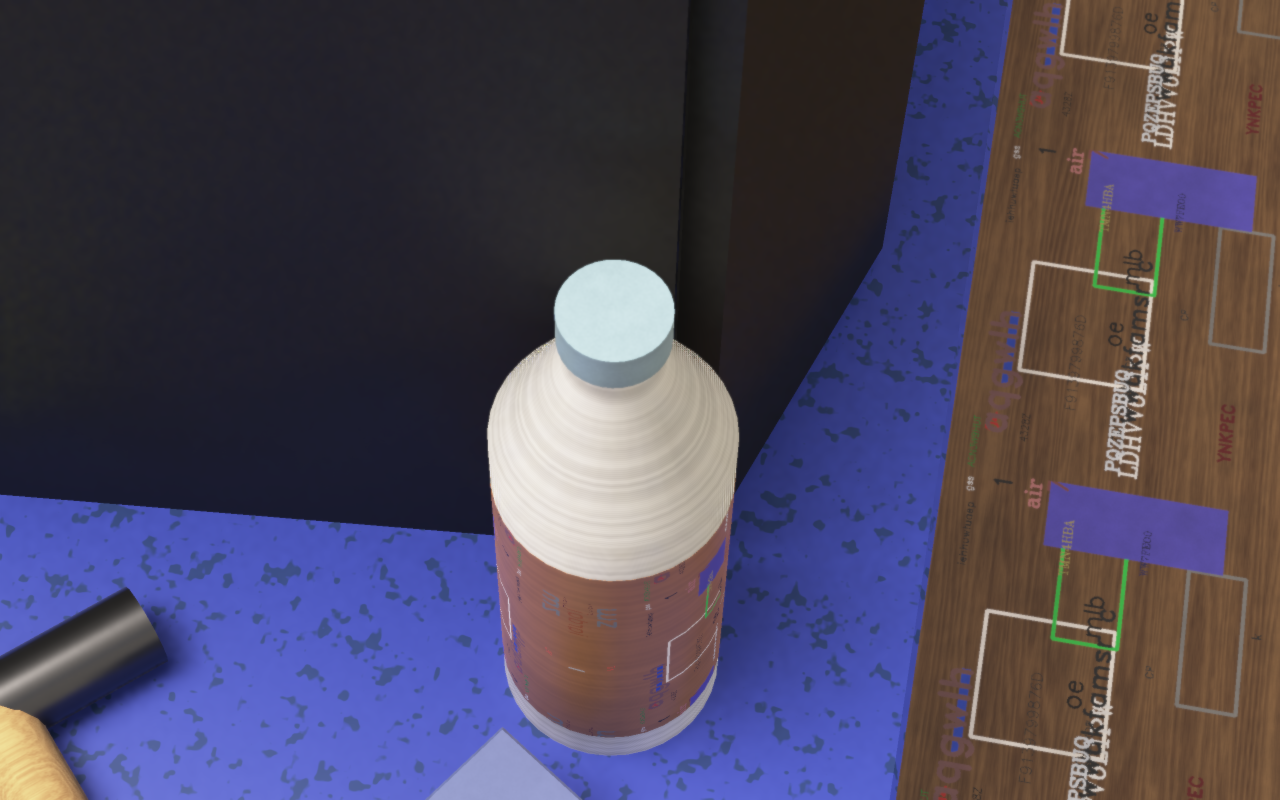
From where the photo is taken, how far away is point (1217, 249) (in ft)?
5.98

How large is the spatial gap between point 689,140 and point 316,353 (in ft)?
0.50

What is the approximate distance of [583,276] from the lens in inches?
26.05

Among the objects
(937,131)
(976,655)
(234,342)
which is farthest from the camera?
(976,655)

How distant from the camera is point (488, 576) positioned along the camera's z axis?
2.797ft

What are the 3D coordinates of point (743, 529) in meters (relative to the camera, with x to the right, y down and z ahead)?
(0.034, 0.042, 0.862)

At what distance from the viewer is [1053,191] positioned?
1.84 m

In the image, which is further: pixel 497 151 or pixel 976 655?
pixel 976 655

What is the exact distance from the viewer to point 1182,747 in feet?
5.37

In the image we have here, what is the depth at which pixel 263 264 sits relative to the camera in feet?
2.38

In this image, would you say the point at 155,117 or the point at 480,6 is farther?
the point at 155,117

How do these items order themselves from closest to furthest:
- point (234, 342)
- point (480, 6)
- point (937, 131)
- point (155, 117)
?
point (480, 6), point (155, 117), point (234, 342), point (937, 131)

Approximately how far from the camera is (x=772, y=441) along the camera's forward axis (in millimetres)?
879

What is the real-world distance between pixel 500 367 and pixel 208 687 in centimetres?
15.4

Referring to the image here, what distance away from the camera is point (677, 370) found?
68.2 cm

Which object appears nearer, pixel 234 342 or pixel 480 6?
pixel 480 6

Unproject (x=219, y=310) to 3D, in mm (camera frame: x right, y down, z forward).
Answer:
(-120, -26, 750)

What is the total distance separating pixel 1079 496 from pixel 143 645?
39.80 inches

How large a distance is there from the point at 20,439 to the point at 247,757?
0.405 ft

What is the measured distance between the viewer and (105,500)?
33.94 inches

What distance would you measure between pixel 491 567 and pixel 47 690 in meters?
0.15

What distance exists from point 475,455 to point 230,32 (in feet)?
0.70

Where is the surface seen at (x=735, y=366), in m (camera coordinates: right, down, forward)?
(0.028, -0.010, 0.779)
